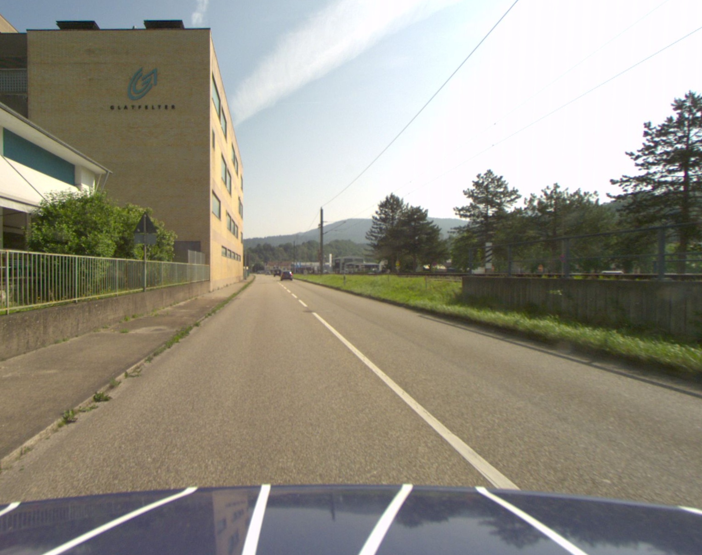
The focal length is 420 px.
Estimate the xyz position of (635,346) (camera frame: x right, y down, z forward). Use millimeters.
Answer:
(4808, 1212, 8577)

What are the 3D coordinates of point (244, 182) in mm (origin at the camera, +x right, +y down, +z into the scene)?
(-17694, -15293, 65470)

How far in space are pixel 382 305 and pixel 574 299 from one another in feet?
31.0

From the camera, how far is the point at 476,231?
163 feet

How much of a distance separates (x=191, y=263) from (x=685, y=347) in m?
20.4

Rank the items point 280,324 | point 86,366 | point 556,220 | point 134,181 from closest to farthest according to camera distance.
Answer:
point 86,366, point 280,324, point 134,181, point 556,220

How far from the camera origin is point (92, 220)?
1209 cm

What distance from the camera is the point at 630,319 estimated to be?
9.33m

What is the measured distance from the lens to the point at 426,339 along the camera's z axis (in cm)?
1062

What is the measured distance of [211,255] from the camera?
27986 mm

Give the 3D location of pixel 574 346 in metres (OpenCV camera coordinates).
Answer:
(3.79, 1.21, 8.41)

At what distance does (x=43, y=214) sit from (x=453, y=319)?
14.3m

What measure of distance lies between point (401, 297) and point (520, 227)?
26.3 metres

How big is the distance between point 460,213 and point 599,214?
15.0 meters

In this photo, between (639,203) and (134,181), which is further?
(639,203)

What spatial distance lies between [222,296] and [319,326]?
532 inches

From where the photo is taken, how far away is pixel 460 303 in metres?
16.0

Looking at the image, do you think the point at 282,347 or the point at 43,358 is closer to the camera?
the point at 43,358

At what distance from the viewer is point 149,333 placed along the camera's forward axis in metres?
10.2

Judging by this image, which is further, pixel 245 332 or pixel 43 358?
pixel 245 332

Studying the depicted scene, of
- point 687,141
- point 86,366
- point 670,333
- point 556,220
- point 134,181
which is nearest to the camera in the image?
point 86,366

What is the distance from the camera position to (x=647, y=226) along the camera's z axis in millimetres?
32572

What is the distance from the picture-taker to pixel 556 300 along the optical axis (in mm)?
10849
